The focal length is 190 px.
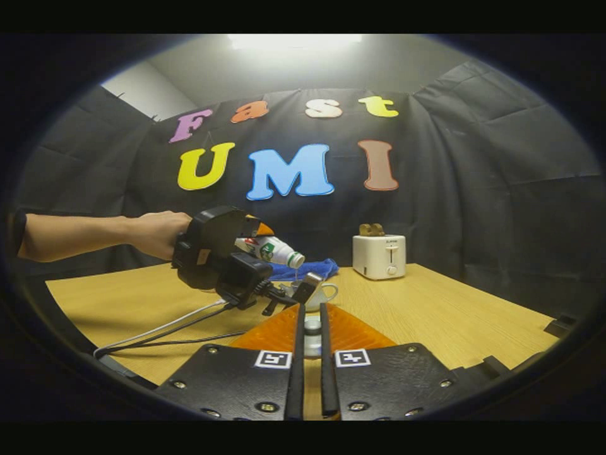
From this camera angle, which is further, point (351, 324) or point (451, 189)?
point (451, 189)

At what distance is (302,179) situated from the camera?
79.7 centimetres

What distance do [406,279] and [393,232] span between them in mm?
310

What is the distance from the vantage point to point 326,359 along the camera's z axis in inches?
2.61

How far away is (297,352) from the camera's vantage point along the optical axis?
0.239 feet

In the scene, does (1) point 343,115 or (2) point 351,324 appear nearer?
(2) point 351,324

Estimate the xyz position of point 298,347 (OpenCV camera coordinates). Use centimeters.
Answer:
(-0.2, 6.8, 7.8)

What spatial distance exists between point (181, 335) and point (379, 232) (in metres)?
0.660

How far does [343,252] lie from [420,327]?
1.924 feet

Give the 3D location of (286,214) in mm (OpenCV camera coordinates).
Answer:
(-69, -61, 796)

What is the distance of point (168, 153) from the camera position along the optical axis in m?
0.750

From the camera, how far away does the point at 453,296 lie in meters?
0.292

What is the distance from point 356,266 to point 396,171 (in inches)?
20.77

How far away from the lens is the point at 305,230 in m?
0.798

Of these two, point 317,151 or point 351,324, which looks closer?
point 351,324

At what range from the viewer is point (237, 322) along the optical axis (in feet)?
0.930

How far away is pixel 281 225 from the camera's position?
31.50 inches

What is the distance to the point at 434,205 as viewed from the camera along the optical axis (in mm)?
729

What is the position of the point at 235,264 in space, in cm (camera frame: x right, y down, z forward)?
(-8.3, 5.1, 22.2)

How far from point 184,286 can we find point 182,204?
0.549m

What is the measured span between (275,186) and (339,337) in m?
0.774
